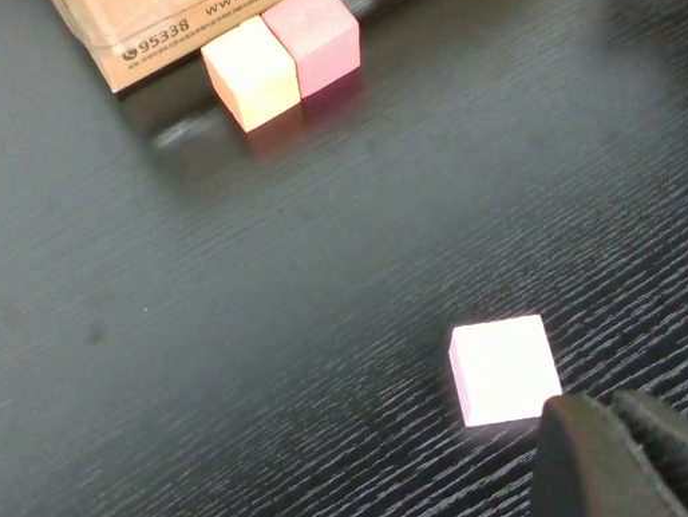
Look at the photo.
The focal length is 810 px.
Query: Wider than 2 centimeters? I mean the pale pink cube at (503, 371). (yes/no)
Result: Yes
